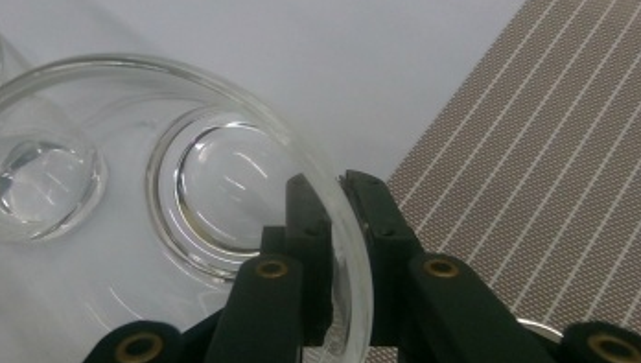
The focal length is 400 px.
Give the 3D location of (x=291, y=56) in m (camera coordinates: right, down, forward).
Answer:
(-0.016, -0.069, 0.217)

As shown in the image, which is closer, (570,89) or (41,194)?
(41,194)

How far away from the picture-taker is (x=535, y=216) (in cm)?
19.0

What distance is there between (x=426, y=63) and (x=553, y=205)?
93mm

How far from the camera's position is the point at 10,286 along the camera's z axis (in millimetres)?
175

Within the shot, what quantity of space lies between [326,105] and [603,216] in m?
0.138

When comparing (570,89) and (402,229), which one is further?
(570,89)

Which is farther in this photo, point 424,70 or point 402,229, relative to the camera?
point 424,70

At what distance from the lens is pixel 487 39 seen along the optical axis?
221mm

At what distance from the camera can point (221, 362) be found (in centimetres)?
5.3

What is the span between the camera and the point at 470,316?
6.2 cm

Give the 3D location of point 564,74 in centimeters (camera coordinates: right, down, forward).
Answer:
(12.6, -5.6, 21.4)

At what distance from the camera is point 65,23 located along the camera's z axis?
0.224m

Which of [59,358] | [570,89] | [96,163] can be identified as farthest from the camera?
[570,89]

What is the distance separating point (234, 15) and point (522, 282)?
0.659ft

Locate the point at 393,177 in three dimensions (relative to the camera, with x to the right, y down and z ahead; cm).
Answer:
(3.5, -0.2, 19.6)

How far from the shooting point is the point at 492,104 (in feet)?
0.684

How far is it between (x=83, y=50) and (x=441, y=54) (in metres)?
0.200

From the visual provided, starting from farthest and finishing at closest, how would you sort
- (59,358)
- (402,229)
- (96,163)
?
(96,163) > (59,358) > (402,229)

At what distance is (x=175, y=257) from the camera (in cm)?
17.6

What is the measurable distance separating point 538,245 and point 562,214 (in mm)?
20

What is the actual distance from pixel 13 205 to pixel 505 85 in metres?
0.252

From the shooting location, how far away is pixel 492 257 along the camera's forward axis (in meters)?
0.184
